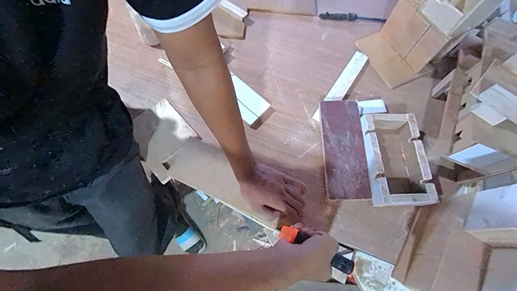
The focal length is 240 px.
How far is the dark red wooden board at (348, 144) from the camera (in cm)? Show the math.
Endpoints: (341, 100), (349, 199)
Physical size ~ 23.4 cm
Apparent size = sqrt((349 - 341)**2 + (199 - 100)**2) = 99 px
Depth = focal length * physical size / apparent size = 240 * 23.4 / 99 = 56.7 cm
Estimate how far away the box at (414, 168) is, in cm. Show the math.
Endpoints: (392, 113), (405, 205)
Physical size ~ 21.3 cm
Apparent size = sqrt((405 - 392)**2 + (205 - 113)**2) = 93 px
Depth = focal length * physical size / apparent size = 240 * 21.3 / 93 = 55.0 cm
